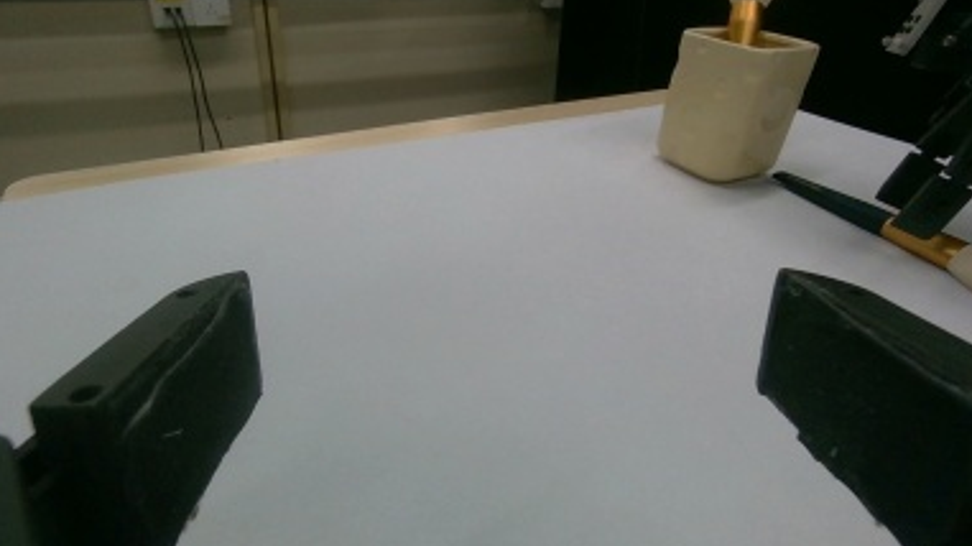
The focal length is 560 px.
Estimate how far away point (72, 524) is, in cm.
6.1
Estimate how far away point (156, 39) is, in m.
1.297
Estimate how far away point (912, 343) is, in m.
0.068
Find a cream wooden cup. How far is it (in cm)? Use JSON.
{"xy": [733, 105], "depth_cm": 42.2}
